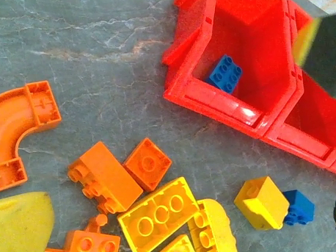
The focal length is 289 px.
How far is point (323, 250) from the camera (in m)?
0.343
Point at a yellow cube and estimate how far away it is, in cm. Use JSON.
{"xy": [261, 200], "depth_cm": 27.1}
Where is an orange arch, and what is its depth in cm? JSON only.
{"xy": [1, 142], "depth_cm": 18.3}
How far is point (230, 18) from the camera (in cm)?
39.0
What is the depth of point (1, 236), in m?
0.072
